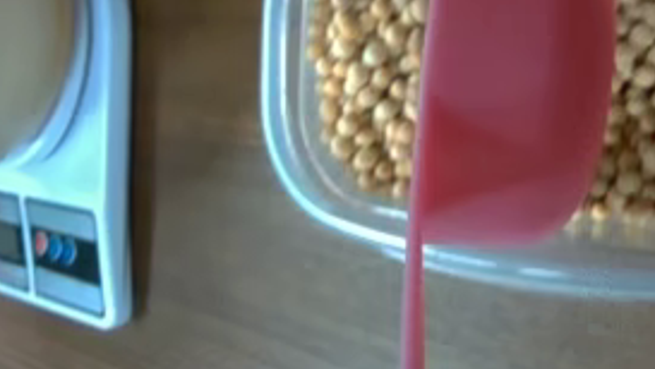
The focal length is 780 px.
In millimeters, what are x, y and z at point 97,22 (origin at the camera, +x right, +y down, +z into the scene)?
(-108, -77, 381)

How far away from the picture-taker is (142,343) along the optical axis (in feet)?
1.338

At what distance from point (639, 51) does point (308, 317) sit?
184 millimetres

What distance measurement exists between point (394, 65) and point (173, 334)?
222 mm

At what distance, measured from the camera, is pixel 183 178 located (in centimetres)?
38.1

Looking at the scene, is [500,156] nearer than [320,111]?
Yes

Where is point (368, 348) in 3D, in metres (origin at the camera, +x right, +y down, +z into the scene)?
(0.017, 0.065, 0.309)

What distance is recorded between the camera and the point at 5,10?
326mm

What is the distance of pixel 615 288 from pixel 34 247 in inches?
13.82

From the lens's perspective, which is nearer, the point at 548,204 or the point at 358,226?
the point at 548,204

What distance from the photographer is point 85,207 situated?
1.303 ft

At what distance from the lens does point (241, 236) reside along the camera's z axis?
356 millimetres

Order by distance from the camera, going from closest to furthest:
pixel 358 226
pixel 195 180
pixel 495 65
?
pixel 495 65, pixel 358 226, pixel 195 180

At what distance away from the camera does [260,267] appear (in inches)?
13.70

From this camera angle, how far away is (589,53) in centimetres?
13.2

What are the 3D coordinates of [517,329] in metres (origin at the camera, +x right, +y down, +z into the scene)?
(0.066, 0.050, 0.264)

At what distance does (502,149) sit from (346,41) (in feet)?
0.351

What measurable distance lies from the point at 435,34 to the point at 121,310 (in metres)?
0.310

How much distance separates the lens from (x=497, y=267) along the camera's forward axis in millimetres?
189

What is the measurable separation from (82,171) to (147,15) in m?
0.083

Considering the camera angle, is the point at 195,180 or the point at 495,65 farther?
the point at 195,180

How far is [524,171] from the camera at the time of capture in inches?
5.09

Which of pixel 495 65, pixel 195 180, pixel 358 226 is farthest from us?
pixel 195 180
